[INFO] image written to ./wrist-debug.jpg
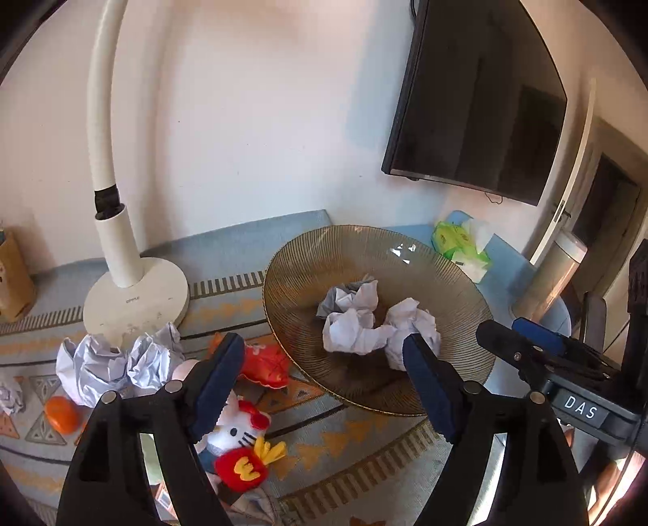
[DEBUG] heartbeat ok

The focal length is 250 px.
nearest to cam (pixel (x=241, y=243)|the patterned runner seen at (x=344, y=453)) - the patterned runner seen at (x=344, y=453)
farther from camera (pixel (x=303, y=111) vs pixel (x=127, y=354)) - pixel (x=303, y=111)
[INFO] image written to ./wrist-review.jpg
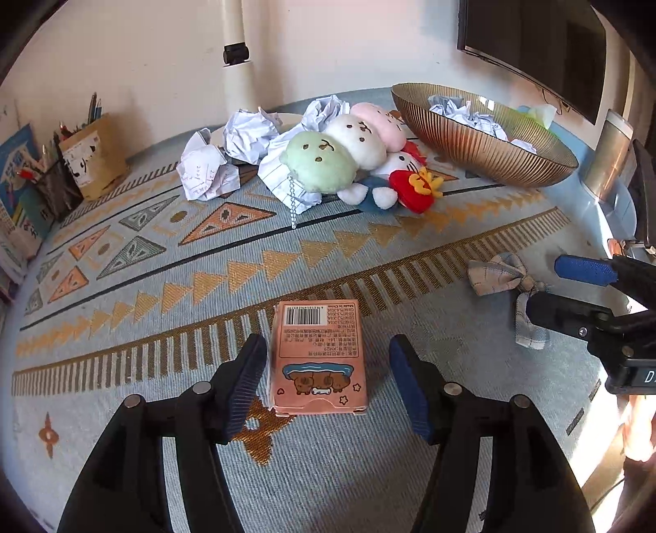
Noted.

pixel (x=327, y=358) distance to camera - 0.108 m
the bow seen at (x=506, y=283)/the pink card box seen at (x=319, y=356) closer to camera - the pink card box
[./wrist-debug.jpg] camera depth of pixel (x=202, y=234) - 0.358 m
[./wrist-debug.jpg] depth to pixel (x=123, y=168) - 0.232 m
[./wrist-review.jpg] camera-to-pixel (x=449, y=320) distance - 0.139 m
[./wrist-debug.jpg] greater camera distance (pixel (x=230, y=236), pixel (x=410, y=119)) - pixel (x=230, y=236)
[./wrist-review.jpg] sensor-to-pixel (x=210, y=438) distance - 0.056 m
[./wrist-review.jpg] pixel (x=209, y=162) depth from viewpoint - 0.184 m
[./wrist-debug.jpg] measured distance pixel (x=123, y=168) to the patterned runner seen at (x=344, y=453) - 0.418 m
